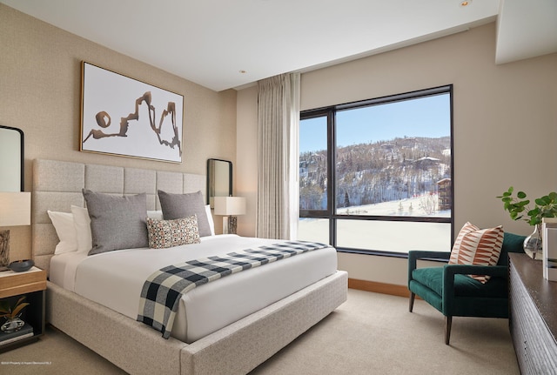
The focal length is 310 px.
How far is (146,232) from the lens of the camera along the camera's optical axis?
2.94 metres

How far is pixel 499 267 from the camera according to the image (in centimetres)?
236

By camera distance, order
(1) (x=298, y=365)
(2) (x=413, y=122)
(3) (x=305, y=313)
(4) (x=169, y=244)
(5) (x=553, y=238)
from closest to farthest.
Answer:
(5) (x=553, y=238) < (1) (x=298, y=365) < (3) (x=305, y=313) < (4) (x=169, y=244) < (2) (x=413, y=122)

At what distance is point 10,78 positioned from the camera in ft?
8.73

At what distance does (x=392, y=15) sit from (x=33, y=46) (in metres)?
3.19

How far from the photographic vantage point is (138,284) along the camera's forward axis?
189 centimetres

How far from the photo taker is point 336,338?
2.47 metres

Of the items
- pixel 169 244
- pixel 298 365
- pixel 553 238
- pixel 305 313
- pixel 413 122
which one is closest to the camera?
pixel 553 238

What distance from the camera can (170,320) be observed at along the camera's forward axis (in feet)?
5.27

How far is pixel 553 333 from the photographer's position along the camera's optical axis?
3.43 ft

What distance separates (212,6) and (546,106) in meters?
3.11

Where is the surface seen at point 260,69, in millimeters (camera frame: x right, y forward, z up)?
(-219, 3846, 1453)

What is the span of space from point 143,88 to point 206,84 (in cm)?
98

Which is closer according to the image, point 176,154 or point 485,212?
point 485,212

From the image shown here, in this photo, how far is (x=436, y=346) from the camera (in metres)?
2.35

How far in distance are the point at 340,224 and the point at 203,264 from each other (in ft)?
8.40

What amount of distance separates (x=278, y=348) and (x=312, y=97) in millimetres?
3262

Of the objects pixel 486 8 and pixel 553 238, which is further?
pixel 486 8

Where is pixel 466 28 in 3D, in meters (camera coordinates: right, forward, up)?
(1.93, 3.21, 1.63)

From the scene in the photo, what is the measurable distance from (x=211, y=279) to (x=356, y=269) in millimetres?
2547

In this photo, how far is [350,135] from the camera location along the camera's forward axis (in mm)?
4215

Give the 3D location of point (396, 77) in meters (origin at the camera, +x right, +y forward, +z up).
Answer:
(1.39, 3.69, 1.30)

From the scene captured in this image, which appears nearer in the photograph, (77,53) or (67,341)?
(67,341)
